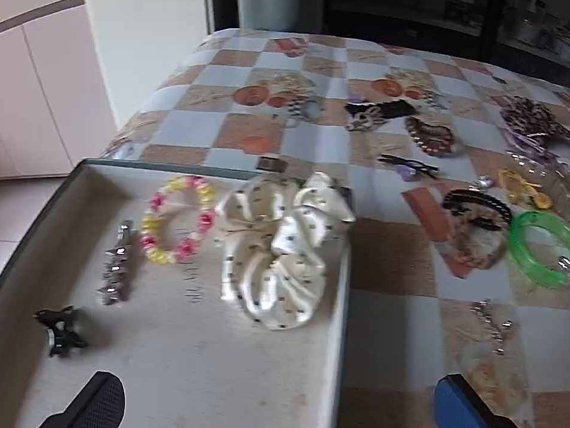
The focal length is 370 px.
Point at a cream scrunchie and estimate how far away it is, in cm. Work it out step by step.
Pixel: (274, 223)
Edges: (283, 178), (291, 327)
Size in pixels = sqrt((291 - 283)^2 + (327 - 178)^2) = 149 px
Real size ≈ 8.8 cm
Distance from the camera = focal length * real size / size in pixels = 370 * 8.8 / 149 = 21.9 cm
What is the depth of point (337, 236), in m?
0.208
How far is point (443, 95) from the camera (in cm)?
42.1
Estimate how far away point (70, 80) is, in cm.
80.7
